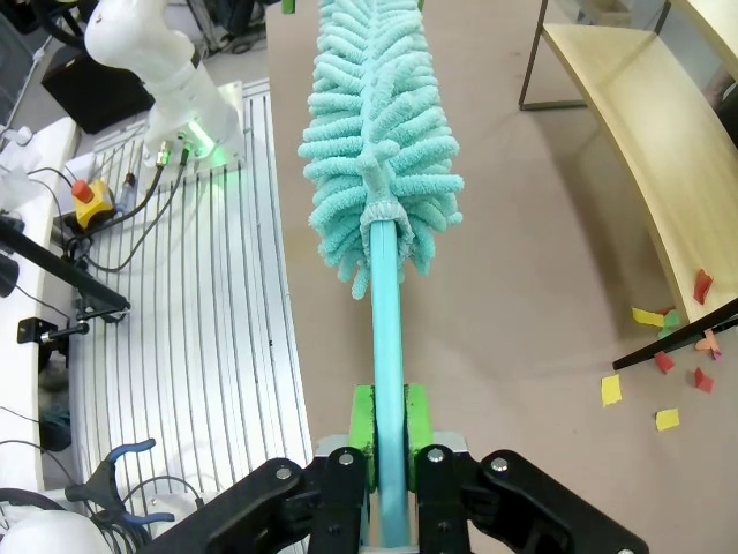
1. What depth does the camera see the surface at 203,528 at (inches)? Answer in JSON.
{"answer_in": 2.9}
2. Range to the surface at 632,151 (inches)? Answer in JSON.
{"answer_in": 13.6}
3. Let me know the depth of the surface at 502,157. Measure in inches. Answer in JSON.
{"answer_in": 21.3}
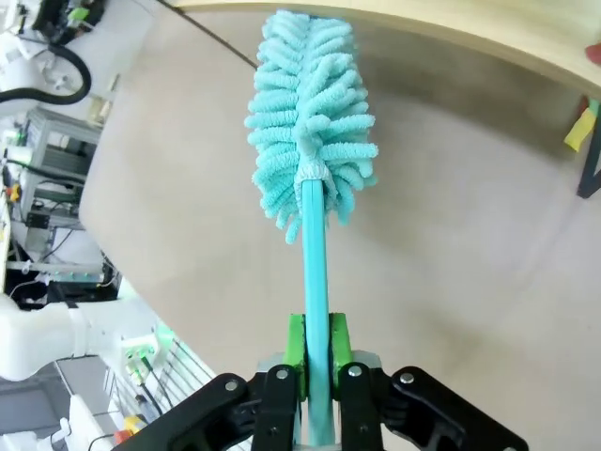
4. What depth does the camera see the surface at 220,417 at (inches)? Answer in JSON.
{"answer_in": 3.5}
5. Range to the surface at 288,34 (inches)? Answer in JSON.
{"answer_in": 6.6}
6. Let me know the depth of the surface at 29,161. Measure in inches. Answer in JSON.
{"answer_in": 56.0}
